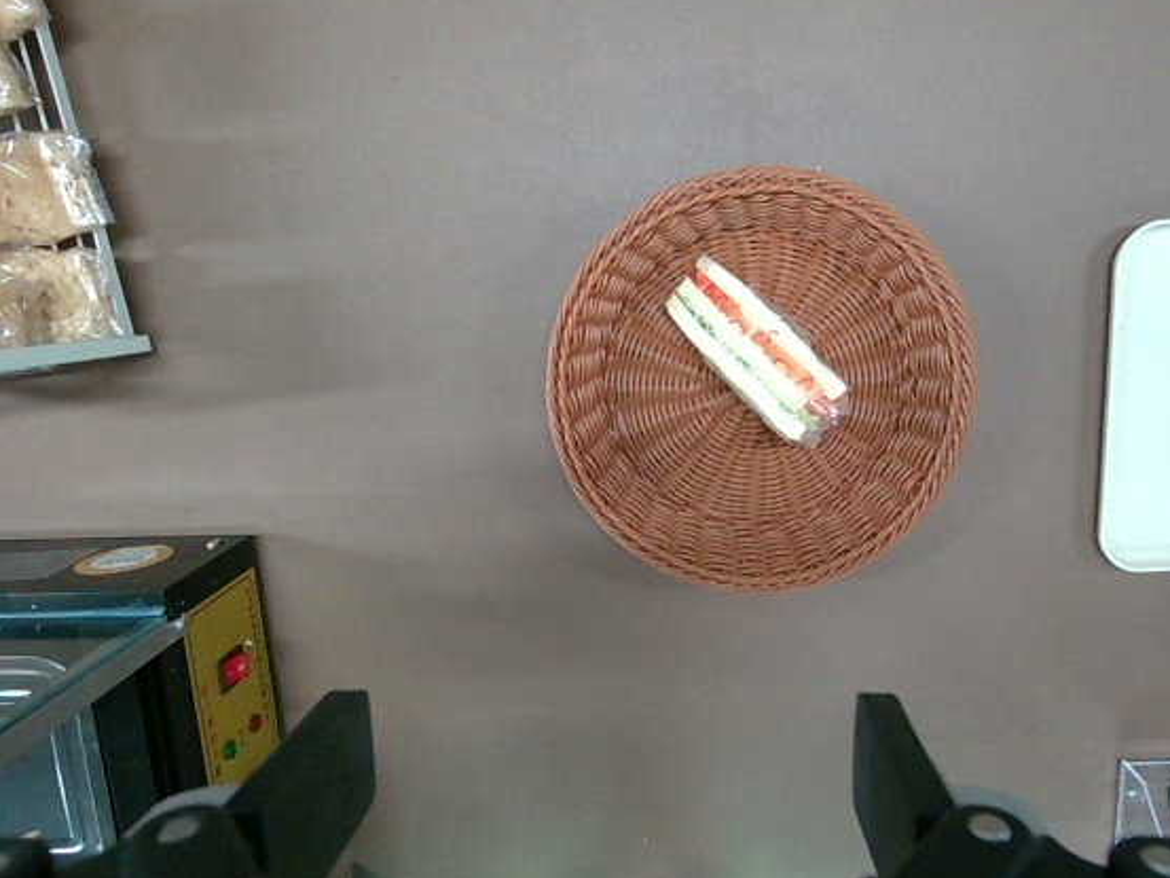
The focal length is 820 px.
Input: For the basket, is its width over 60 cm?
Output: no
